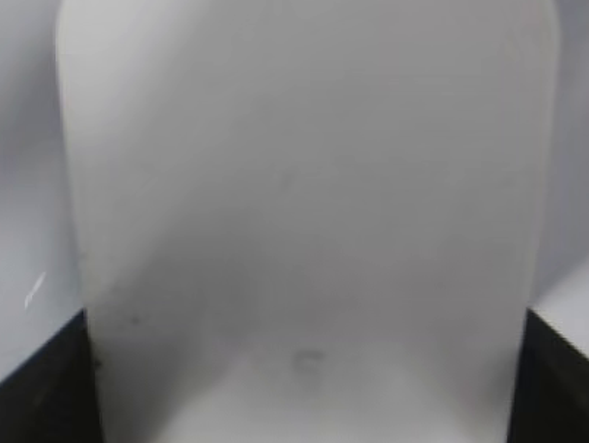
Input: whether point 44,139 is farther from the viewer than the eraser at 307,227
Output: Yes.
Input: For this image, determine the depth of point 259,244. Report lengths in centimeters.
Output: Around 9.4 cm.
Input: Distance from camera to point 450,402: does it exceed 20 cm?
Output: No.
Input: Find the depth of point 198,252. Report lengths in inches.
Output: Around 3.7 in.
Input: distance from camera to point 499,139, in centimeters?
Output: Around 9.0 cm.
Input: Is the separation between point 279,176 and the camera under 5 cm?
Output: No.
